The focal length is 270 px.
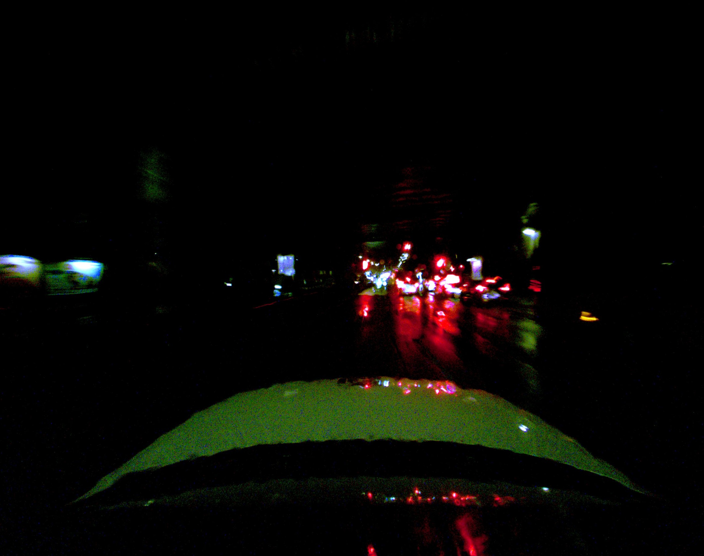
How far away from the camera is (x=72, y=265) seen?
68.6ft

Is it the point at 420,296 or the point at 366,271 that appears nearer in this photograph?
the point at 420,296

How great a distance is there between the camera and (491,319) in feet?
31.7

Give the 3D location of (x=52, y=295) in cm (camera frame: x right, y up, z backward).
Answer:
(-2145, -123, -1973)

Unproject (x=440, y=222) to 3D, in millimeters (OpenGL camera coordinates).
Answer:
(5973, 3625, -17439)

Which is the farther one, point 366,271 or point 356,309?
point 366,271

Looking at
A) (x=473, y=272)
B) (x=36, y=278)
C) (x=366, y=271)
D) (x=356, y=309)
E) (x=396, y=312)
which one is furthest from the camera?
(x=366, y=271)

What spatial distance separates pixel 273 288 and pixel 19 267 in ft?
52.7

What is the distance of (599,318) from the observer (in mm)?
5314

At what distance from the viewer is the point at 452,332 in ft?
23.9

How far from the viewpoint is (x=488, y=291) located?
14239mm

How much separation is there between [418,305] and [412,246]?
33.1 feet

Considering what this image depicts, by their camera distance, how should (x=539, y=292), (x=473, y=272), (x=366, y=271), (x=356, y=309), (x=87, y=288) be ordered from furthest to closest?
(x=366, y=271) → (x=473, y=272) → (x=87, y=288) → (x=356, y=309) → (x=539, y=292)

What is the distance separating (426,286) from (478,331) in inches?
793

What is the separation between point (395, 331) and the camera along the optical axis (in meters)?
7.80

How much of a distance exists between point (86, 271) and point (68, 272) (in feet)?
4.10

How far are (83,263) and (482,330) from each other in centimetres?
2879

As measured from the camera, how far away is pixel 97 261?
22.7m

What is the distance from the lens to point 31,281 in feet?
61.3

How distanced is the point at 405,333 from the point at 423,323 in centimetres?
212

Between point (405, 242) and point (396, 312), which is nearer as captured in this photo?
point (396, 312)

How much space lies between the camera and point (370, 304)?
1586 centimetres

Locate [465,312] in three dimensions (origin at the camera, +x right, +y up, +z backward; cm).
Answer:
(518, -151, -1177)
